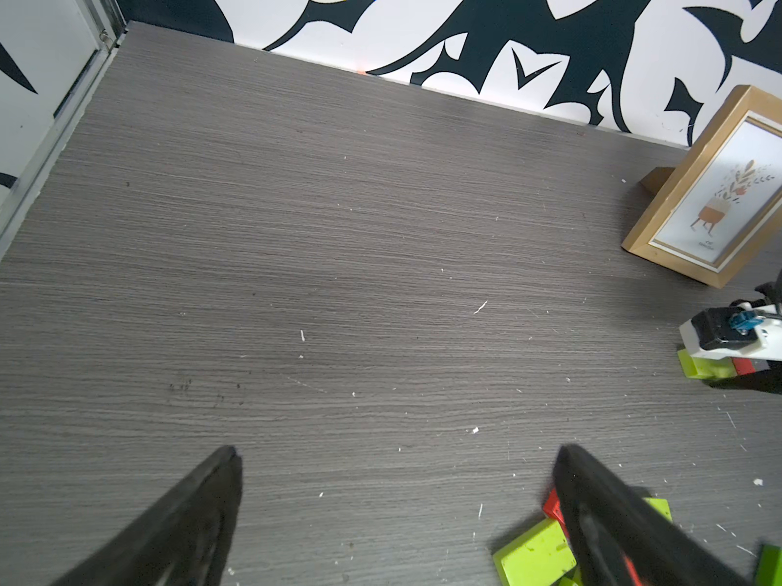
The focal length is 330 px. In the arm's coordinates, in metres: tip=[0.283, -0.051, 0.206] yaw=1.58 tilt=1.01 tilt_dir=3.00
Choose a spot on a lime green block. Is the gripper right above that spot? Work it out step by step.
Lime green block: at (532, 562)
Spot straight below the gripper: (336, 476)
Offset right in the picture: about 0.151 m
Offset up in the picture: about -0.054 m
Picture right, in the arm's axes = (cos(yaw), sin(yaw)) = (cos(1.58), sin(1.58)) = (-0.009, 1.000)
Picture up, in the arm's axes = (-sin(yaw), cos(yaw)) = (-1.000, -0.009)
Move = offset right * picture right + offset up * picture up = 0.151 * (-0.009, 1.000) + (-0.054) * (-1.000, -0.009) = (0.053, 0.151) m
Target = tip + move = (0.283, -0.051) + (0.053, 0.151) = (0.336, 0.100) m
Distance to move = sqrt(0.053^2 + 0.151^2) = 0.160 m
Lined up (within 0.02 m)? 0.160 >= 0.02, so no
